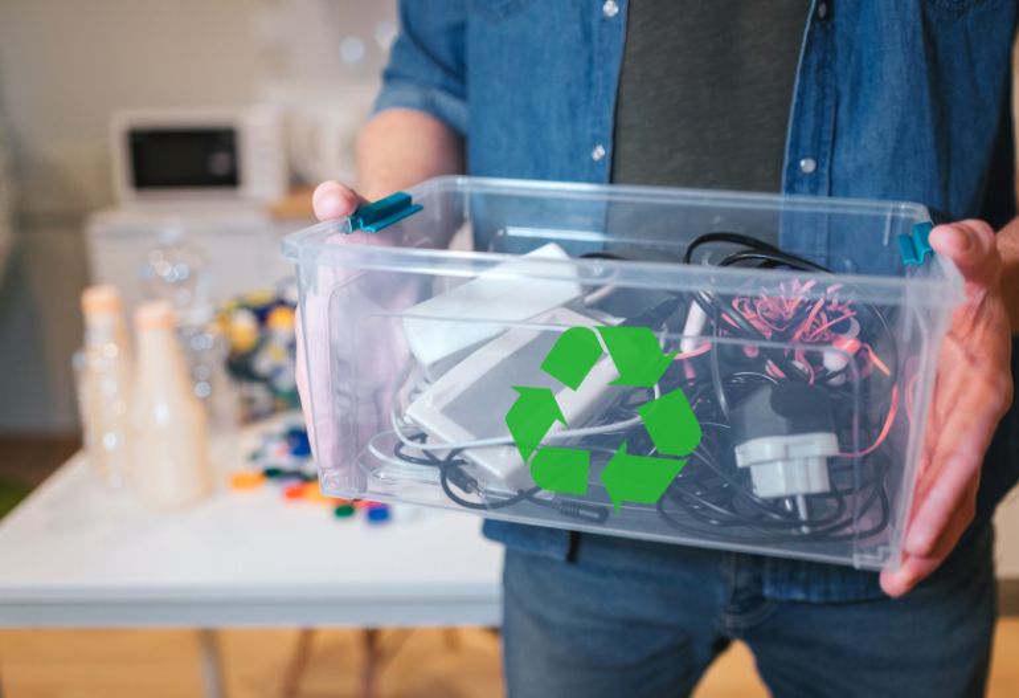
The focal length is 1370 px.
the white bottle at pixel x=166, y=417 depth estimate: 50.9 in
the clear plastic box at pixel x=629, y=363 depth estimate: 30.2 in
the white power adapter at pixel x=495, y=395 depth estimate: 31.3 in
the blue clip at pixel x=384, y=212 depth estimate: 33.6 in
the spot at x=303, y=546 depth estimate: 49.1 in
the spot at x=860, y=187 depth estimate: 37.0 in
